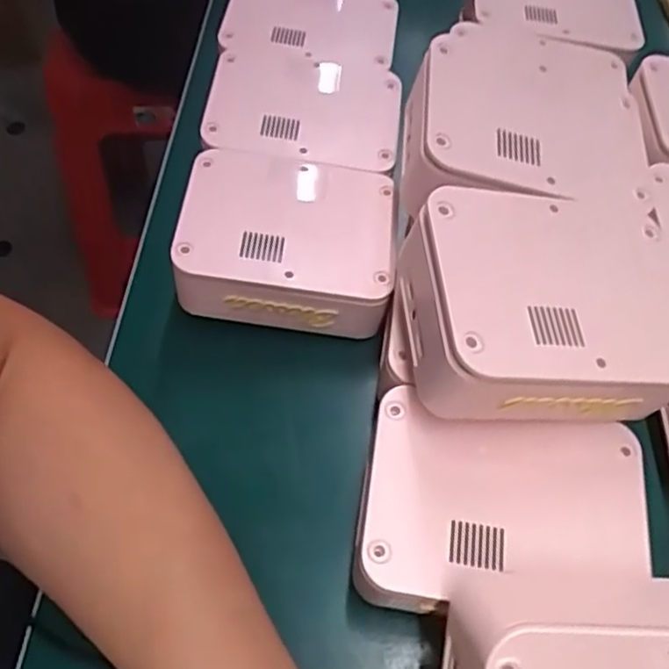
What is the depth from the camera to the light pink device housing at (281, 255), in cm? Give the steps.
Edge pixels: (170, 248), (394, 248)
Physical size parallel to the image plane ≈ 13.7 cm
Apparent size = 394 - 170 = 224 px
Focal length ≈ 680 px
Distance = focal length * physical size / apparent size = 680 * 13.7 / 224 = 41.6 cm
